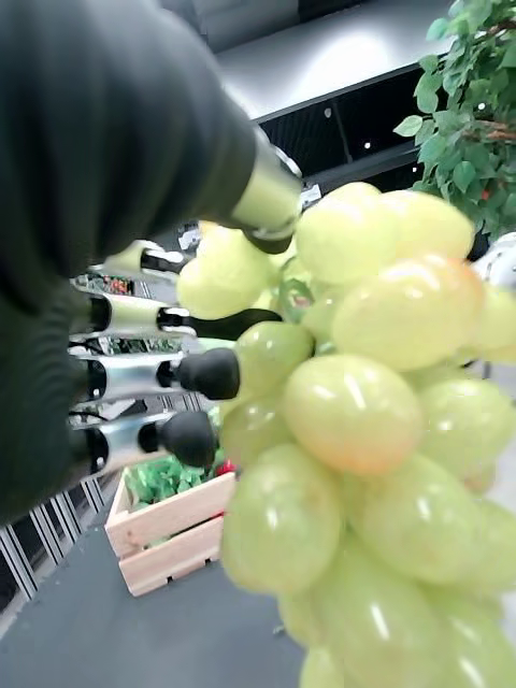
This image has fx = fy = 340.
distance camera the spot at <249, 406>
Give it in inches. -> About 3.9 inches.
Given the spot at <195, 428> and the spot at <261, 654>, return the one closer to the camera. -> The spot at <195, 428>.
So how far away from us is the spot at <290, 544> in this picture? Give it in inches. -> About 2.9 inches.
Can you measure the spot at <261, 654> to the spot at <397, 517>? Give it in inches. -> About 19.1 inches.
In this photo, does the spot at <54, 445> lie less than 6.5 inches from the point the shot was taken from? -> Yep.
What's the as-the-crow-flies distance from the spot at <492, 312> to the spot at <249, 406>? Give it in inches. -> About 2.7 inches.
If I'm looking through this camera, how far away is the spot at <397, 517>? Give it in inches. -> About 2.9 inches.
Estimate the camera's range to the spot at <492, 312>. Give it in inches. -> About 3.4 inches.
